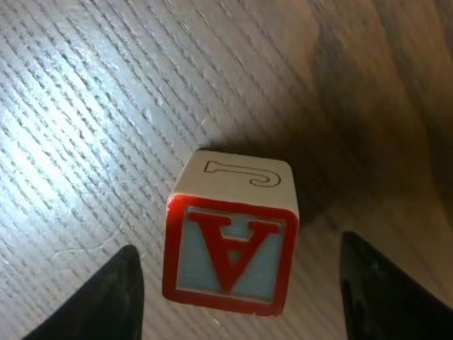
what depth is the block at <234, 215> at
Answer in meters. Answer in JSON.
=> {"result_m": 0.09}
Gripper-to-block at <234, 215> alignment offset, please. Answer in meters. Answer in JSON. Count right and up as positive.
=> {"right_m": 0.00, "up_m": 0.02}
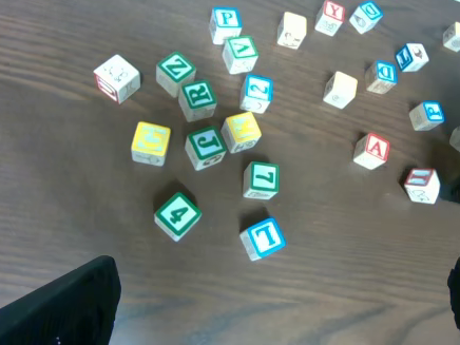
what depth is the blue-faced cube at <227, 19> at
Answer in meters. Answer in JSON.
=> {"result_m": 0.40}
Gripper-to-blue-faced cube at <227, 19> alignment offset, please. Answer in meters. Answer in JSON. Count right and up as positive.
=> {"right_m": -0.06, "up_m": 0.04}
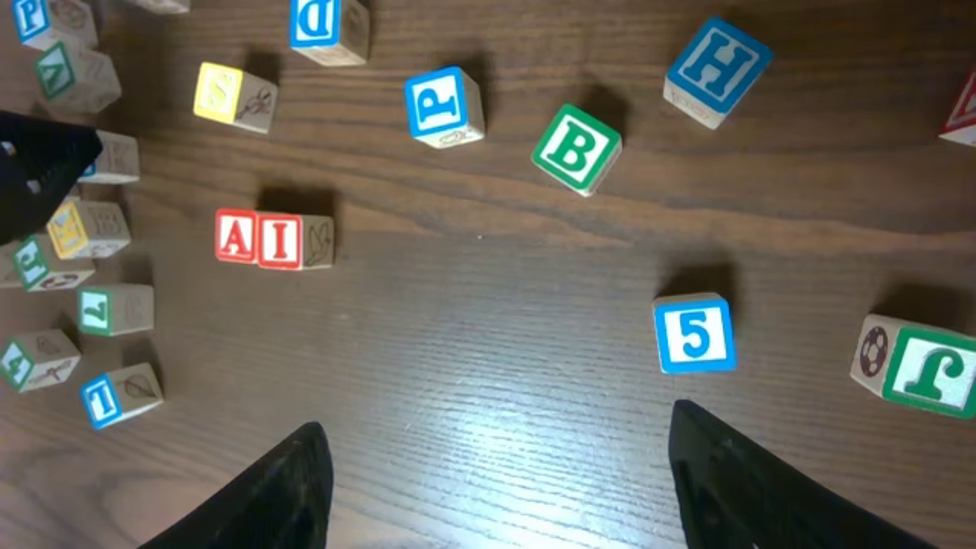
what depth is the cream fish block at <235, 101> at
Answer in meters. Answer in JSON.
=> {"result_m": 0.27}
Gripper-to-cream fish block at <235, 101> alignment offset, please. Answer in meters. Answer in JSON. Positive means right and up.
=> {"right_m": -0.14, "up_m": 0.04}
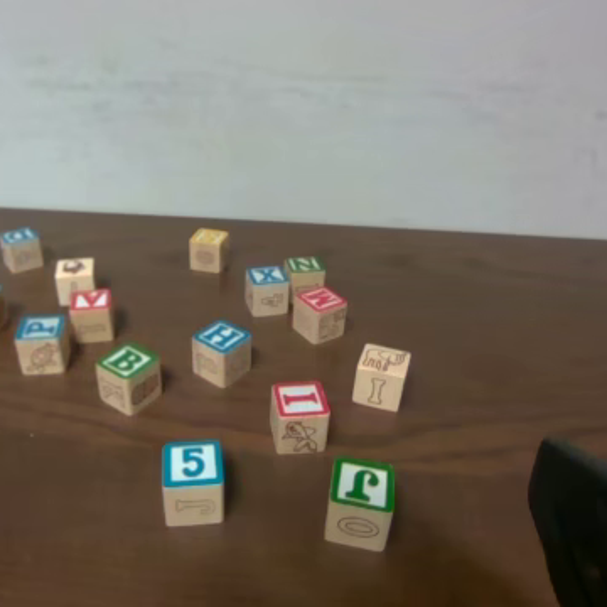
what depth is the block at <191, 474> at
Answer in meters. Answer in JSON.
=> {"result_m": 0.27}
